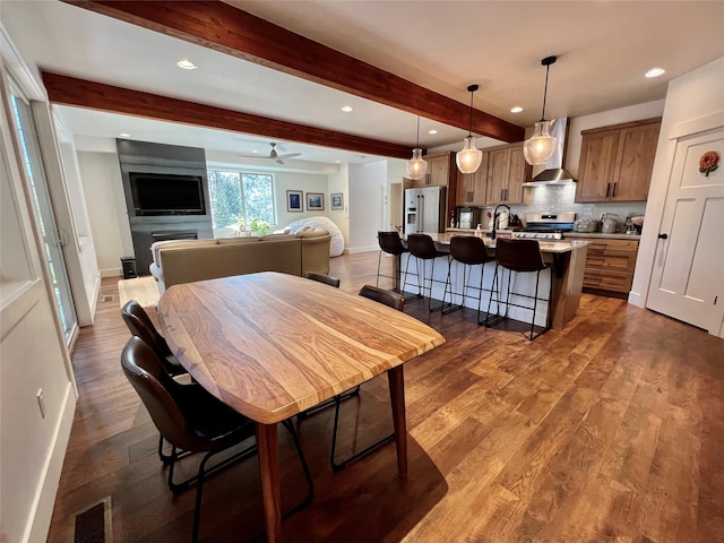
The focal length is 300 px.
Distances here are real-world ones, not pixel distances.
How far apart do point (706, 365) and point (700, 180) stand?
1.97 meters

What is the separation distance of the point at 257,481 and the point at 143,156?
21.9 feet

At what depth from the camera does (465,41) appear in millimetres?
2492

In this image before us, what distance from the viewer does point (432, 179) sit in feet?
20.8

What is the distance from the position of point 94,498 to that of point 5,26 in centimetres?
304

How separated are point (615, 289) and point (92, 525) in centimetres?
549

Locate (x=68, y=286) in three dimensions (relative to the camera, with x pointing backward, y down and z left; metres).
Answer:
(-3.23, 0.16, 3.13)

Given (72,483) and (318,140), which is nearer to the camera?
(72,483)

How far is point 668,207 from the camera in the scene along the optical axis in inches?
135

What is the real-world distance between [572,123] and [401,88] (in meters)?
3.29

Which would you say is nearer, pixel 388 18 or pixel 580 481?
pixel 580 481

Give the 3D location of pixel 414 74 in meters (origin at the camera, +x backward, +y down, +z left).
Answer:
(-3.11, -2.03, -0.54)

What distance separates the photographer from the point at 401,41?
8.18 feet

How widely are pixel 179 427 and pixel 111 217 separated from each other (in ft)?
22.0

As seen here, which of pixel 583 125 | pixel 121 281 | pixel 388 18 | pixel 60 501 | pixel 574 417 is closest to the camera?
pixel 60 501

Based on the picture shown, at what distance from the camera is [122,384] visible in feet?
7.37

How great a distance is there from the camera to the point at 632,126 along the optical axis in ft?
13.2

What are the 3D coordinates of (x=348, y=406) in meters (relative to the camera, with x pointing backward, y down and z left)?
(-2.01, 0.89, 0.09)

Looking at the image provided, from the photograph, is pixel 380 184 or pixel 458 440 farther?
pixel 380 184

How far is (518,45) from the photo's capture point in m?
2.57

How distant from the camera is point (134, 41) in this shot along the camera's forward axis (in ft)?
7.97

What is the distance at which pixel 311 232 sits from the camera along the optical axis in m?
4.70

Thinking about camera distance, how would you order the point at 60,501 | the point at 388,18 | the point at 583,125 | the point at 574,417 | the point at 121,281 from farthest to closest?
the point at 121,281 → the point at 583,125 → the point at 388,18 → the point at 574,417 → the point at 60,501
